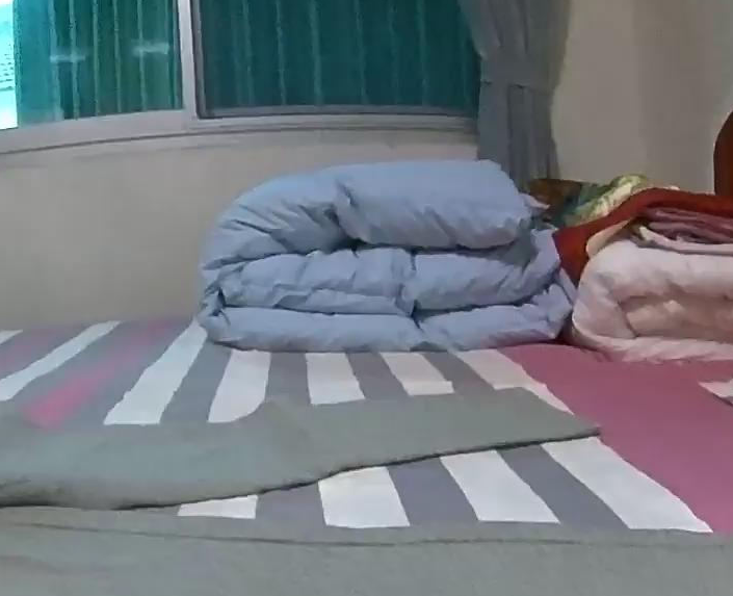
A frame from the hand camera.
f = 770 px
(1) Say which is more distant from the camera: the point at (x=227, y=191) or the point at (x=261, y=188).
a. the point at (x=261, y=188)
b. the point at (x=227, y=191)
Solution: b. the point at (x=227, y=191)
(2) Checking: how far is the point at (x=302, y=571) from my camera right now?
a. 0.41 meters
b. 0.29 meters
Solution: a. 0.41 meters
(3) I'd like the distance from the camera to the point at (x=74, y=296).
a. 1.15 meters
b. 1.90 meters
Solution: b. 1.90 meters
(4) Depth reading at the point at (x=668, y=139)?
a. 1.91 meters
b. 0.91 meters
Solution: a. 1.91 meters
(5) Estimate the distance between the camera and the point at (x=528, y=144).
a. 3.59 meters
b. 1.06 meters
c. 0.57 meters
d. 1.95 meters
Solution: d. 1.95 meters
